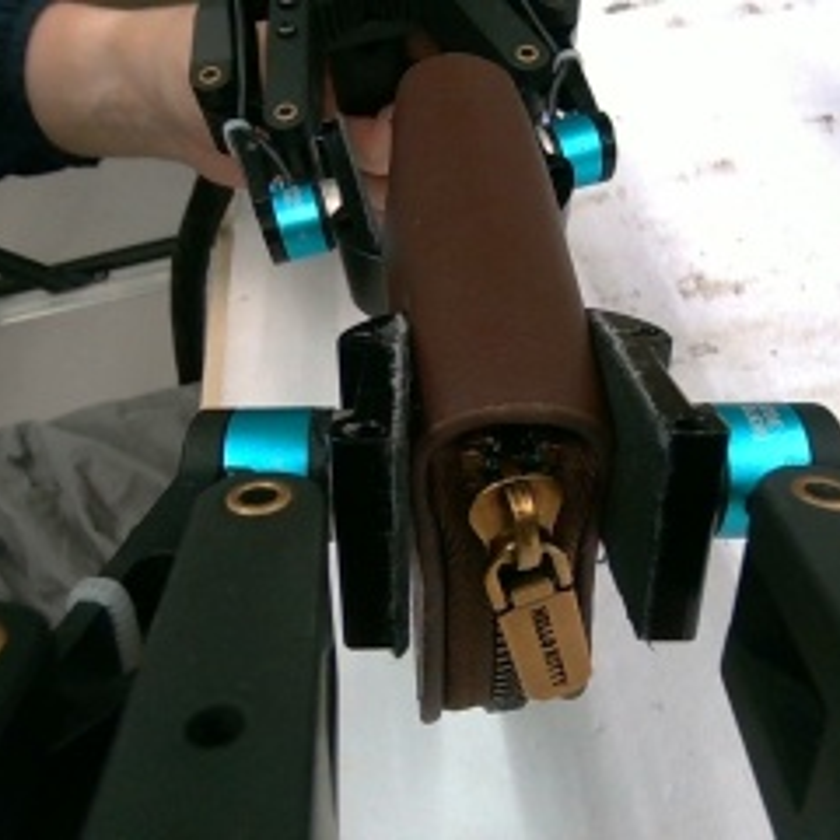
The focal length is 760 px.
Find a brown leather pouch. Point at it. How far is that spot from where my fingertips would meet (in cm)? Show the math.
Where the fingertips would meet: pixel (497, 463), depth ≈ 11.2 cm
Brown leather pouch: pixel (512, 411), depth ≈ 9.1 cm
Forward = object depth − fingertip depth = 9.1 − 11.2 = -2.1 cm
Right of the fingertips ≈ 0.0 cm
Down from the fingertips ≈ -0.7 cm
Straight-line distance = √(forward² + right² + down²) = √((-2.1)² + 0.0² + (-0.7)²) = 2.2 cm
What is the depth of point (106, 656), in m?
0.069
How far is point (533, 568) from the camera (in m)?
0.091
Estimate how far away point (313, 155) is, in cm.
16.8
